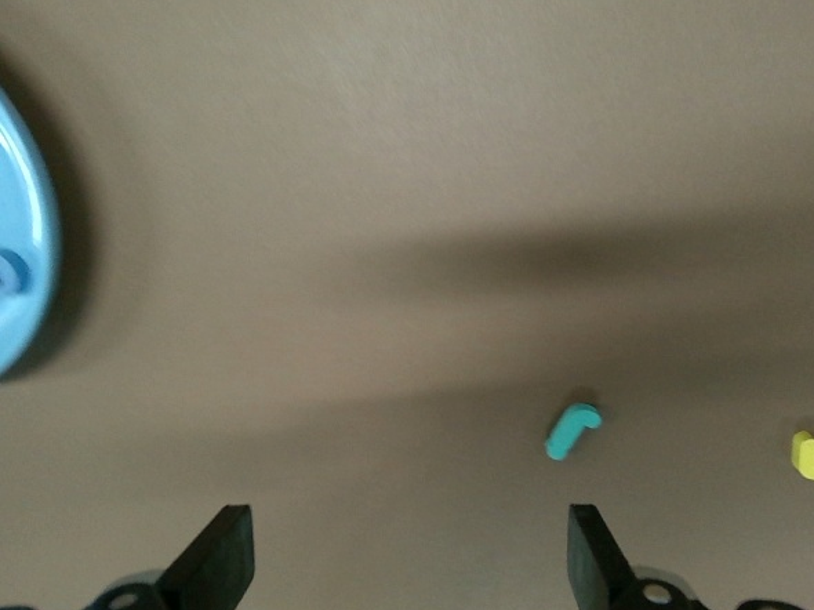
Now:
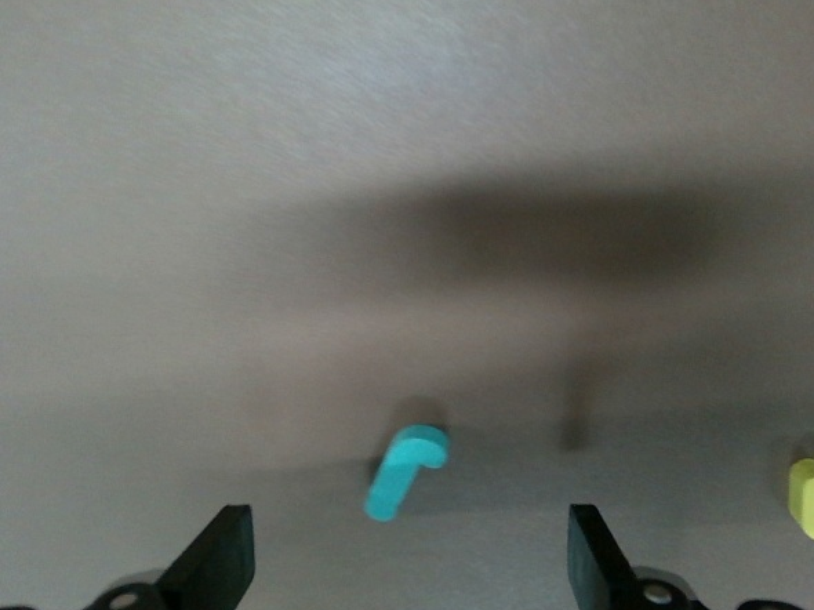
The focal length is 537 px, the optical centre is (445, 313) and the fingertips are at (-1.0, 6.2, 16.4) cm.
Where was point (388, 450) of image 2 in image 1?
[562, 416]
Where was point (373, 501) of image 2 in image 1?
[553, 446]
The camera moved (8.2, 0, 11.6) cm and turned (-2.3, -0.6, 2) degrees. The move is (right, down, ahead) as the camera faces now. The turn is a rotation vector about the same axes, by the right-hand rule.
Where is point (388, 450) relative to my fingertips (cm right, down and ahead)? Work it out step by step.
In image 1: (562, 416)
Lens distortion: small
Corrected for the turn = (562, 416) rotated by (2.3, 0.6, -2) degrees = (570, 390)
Shift in x = 570 − 388 = 182 px
Pixels from centre = 570 − 445 = 125 px
Depth = (focal length × move right − pixels from centre × move ahead) ÷ shift = (537 × 8.2 − 125 × 11.6) ÷ 182 = (4403.4 − 1450) ÷ 182 = 2953.4 ÷ 182 = 16.2 cm
Right of the camera = (x − centre x) × depth ÷ focal length = (388 − 445) × 16.2 ÷ 537 = -1.7 cm
Down from the camera = (y − centre y) × depth ÷ focal length = (450 − 313) × 16.2 ÷ 537 = 4.1 cm
Offset = (right, down, depth) − fingertips = (-1.7, 4.1, 16.2) − (-1.0, 6.2, 16.4) = (-0.7, -2.1, -0.2) cm
Is that point where the fingertips would close? no
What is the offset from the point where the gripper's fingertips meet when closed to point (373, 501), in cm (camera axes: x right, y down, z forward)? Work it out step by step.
In image 1: (553, 446)
Lens distortion: small
Corrected for the turn = (553, 446) rotated by (2.3, 0.6, -2) degrees = (562, 420)
Shift in x = 562 − 373 = 189 px
Pixels from centre = 562 − 445 = 117 px
Depth = (focal length × move right − pixels from centre × move ahead) ÷ shift = (537 × 8.2 − 117 × 11.6) ÷ 189 = (4403.4 − 1357.2) ÷ 189 = 3046.2 ÷ 189 = 16.1 cm
Right of the camera = (x − centre x) × depth ÷ focal length = (373 − 445) × 16.1 ÷ 537 = -2.2 cm
Down from the camera = (y − centre y) × depth ÷ focal length = (501 − 313) × 16.1 ÷ 537 = 5.6 cm
Offset = (right, down, depth) − fingertips = (-2.2, 5.6, 16.1) − (-1.0, 6.2, 16.4) = (-1.2, -0.6, -0.3) cm
Is that point where the fingertips would close? yes
